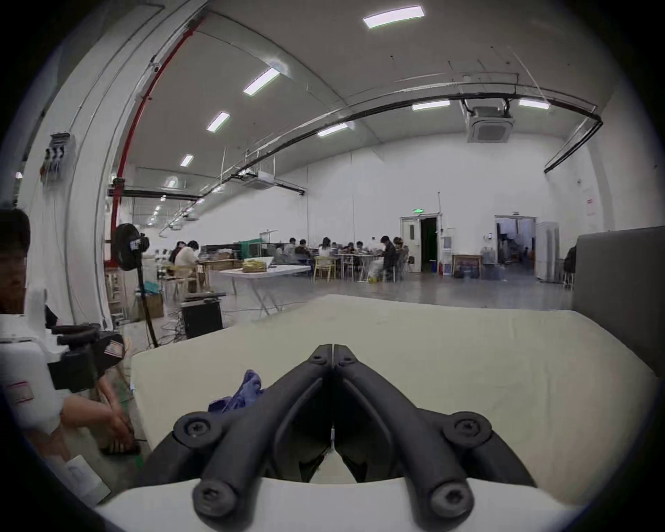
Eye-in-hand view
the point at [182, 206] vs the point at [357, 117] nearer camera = point at [357, 117]
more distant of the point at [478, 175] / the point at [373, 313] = point at [478, 175]
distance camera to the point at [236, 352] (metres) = 0.65
